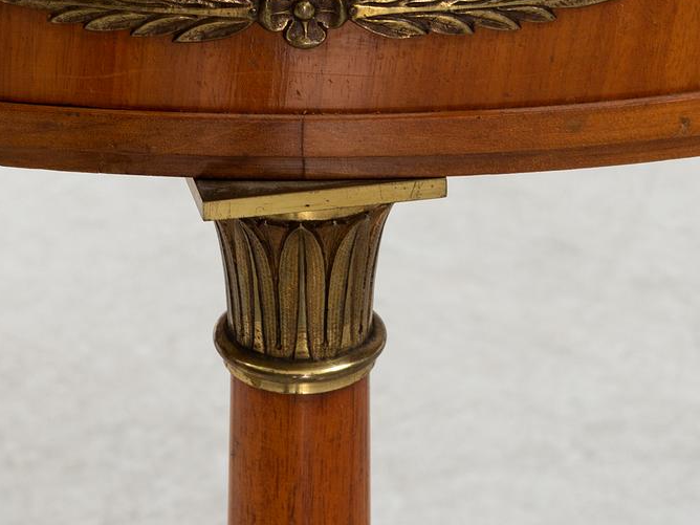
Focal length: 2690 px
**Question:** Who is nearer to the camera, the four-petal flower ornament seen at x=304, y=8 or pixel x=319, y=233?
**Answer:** The four-petal flower ornament seen at x=304, y=8, I think.

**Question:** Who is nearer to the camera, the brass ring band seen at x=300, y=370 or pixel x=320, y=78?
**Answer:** Pixel x=320, y=78, I think.

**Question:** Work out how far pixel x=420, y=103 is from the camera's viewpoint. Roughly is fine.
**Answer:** I'd say 66 centimetres.

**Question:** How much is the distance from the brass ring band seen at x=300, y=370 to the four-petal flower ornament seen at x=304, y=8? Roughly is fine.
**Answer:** Looks like 17 centimetres.

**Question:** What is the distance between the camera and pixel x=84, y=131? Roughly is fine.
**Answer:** Approximately 66 centimetres.

